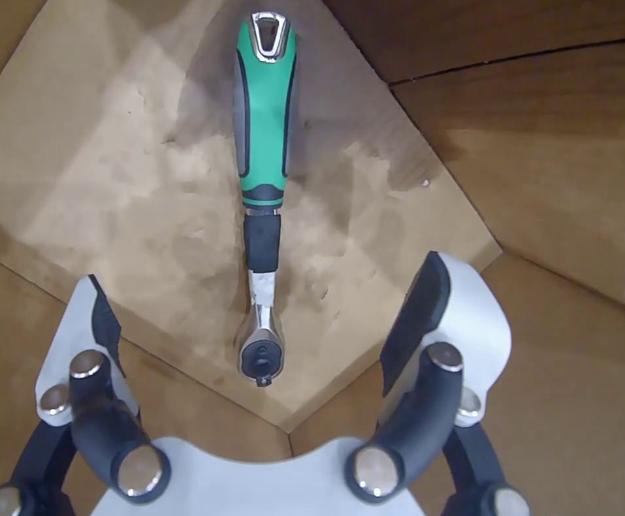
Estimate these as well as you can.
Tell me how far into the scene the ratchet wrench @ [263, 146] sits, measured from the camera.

14.3 centimeters

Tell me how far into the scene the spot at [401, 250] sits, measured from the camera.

21.3 centimeters

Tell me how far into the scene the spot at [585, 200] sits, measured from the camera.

12.6 centimeters

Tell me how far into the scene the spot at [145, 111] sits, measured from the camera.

14.6 centimeters

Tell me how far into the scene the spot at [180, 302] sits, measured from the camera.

19.3 centimeters

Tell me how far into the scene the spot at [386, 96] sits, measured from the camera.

16.9 centimeters

